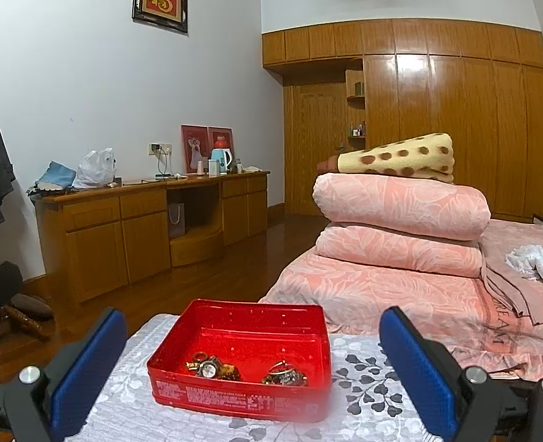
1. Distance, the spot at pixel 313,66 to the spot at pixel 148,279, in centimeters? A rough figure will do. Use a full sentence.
Measured in 3D, the distance from the spot at pixel 313,66 to the spot at pixel 148,279 is 320cm.
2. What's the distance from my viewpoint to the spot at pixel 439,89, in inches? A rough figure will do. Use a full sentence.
Seen from the camera, the spot at pixel 439,89 lies at a depth of 109in.
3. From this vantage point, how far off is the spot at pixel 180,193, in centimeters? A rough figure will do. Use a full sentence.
In camera coordinates, the spot at pixel 180,193 has a depth of 230cm.
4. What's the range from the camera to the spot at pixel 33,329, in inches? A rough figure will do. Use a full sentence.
Measured from the camera, the spot at pixel 33,329 is 48in away.
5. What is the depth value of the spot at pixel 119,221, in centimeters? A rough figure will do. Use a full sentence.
The distance from the camera to the spot at pixel 119,221 is 167cm.
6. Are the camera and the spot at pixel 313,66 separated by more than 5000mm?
No
